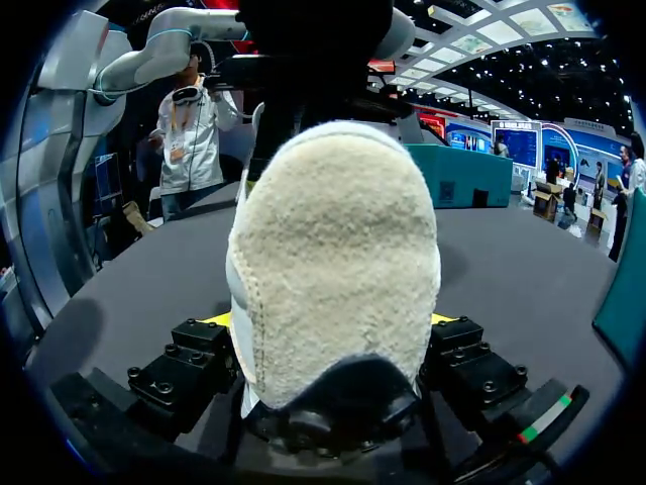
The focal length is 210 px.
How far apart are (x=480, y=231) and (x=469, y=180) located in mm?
176

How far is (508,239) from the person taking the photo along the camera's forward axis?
0.26 meters

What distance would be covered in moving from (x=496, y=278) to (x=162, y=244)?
48.3 centimetres

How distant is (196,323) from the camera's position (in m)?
0.07

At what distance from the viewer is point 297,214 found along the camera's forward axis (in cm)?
5.2

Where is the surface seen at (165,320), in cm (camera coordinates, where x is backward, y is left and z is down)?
(-13.5, 14.2, 7.7)

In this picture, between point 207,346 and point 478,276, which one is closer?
point 207,346

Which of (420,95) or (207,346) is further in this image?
(420,95)

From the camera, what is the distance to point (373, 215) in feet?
0.17

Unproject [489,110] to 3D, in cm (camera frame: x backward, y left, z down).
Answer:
(-463.4, -526.1, -398.3)

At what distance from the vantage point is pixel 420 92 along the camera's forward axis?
485.4 cm

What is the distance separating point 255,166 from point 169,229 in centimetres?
36.4

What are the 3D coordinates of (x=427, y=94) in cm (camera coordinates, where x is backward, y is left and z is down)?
(-485.3, -293.5, -407.3)

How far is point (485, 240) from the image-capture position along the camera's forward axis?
0.27 m

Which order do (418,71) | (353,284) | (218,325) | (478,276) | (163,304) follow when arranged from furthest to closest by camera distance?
(418,71) > (478,276) > (163,304) > (218,325) > (353,284)

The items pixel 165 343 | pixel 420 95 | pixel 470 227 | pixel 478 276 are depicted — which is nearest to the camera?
pixel 165 343

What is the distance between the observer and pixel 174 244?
0.937ft

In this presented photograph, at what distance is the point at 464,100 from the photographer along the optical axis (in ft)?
15.52

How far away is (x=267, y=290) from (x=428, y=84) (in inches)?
273.66

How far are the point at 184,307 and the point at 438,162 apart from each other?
48.4 cm

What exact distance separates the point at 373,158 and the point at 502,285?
0.22m

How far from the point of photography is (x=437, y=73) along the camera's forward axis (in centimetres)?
422.1

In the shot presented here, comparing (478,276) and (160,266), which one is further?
(160,266)
